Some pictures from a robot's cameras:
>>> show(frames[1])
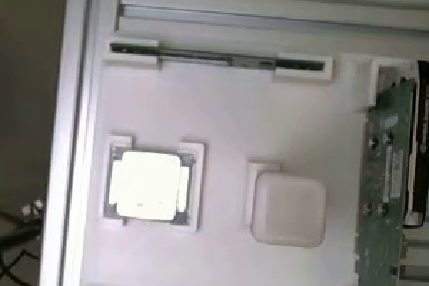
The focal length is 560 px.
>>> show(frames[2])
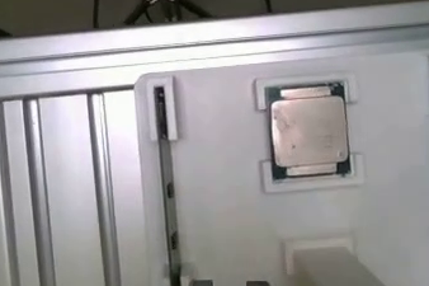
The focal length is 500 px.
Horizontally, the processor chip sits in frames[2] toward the right.
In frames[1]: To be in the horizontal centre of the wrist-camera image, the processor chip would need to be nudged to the right.
